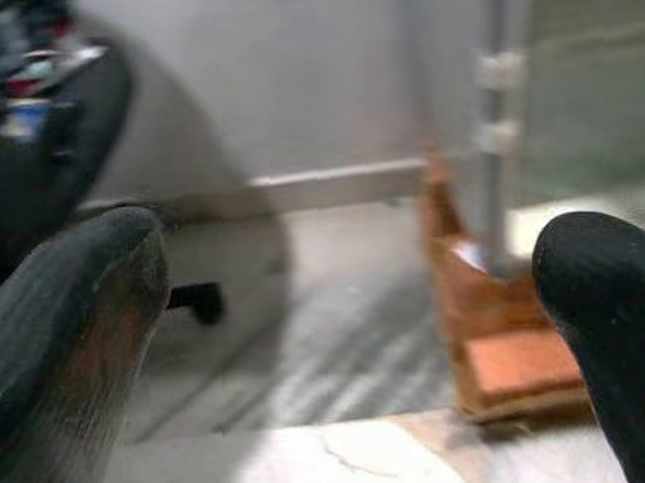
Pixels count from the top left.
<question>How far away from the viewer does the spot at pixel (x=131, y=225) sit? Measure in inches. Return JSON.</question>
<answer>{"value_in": 3.5}</answer>
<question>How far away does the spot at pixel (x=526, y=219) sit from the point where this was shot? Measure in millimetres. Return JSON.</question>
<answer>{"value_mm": 789}</answer>
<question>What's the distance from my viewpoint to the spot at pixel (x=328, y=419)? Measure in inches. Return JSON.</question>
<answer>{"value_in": 35.4}</answer>
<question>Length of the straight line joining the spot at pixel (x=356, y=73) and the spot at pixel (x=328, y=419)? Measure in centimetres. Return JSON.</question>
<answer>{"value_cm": 56.5}</answer>
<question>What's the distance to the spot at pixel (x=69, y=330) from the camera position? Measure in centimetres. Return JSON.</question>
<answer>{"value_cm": 6.5}</answer>
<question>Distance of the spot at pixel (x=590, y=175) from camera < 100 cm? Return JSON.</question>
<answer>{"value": true}</answer>
